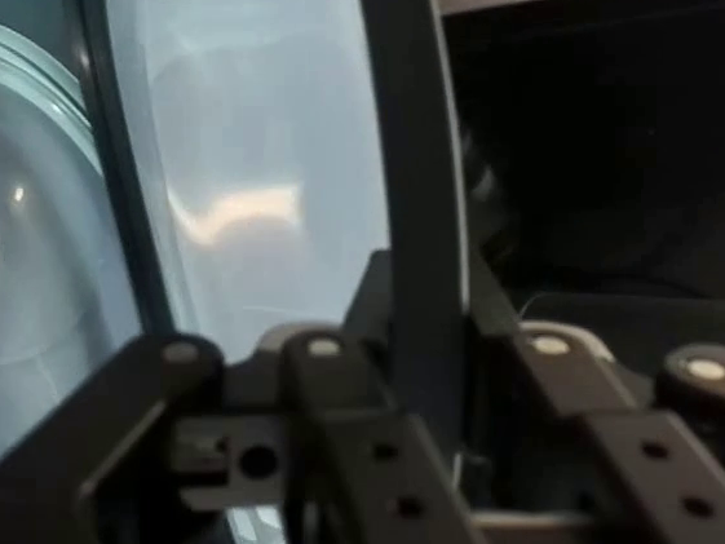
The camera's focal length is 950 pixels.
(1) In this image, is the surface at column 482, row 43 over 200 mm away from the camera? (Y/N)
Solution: Y
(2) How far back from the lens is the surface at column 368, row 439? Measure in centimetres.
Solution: 10.2 cm
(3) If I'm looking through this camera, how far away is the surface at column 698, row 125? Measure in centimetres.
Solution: 57.8 cm
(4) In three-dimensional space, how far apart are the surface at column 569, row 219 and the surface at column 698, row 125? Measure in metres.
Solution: 0.161 m
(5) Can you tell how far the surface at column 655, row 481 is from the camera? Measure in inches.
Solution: 3.9 in
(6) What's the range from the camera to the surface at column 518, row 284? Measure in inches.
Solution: 32.2 in
